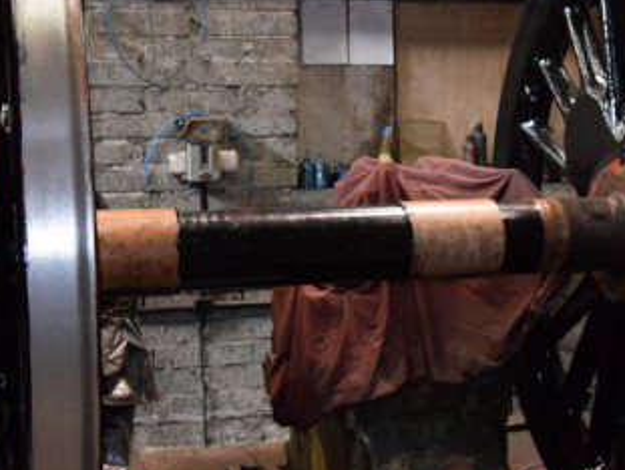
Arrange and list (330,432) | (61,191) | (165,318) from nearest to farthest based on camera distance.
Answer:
(61,191) → (330,432) → (165,318)

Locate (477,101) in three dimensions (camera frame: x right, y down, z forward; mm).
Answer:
(773, -627, 6012)

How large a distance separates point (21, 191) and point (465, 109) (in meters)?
4.50

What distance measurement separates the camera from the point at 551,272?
8.84ft

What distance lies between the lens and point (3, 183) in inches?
85.9

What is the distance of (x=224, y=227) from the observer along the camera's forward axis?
8.04ft

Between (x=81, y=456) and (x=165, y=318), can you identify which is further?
(x=165, y=318)

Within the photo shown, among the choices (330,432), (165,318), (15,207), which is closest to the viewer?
(15,207)

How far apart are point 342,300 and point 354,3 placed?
111 inches

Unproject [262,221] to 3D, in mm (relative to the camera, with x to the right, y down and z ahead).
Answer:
(-94, -25, 2471)

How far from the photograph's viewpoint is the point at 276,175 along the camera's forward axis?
18.0 ft

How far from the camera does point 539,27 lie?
3.19m

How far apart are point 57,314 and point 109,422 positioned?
6.96 feet

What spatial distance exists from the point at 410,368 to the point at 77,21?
5.15ft

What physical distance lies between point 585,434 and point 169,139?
2717 millimetres

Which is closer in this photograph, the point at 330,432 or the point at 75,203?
the point at 75,203

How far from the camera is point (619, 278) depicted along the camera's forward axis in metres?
2.77

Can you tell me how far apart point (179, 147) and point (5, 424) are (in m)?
3.16

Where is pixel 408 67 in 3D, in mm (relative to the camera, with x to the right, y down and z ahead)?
(441, -766, 5878)

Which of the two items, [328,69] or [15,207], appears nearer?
[15,207]

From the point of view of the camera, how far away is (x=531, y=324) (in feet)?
10.2

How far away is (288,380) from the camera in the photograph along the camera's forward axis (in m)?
3.20

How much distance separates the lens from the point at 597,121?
291cm
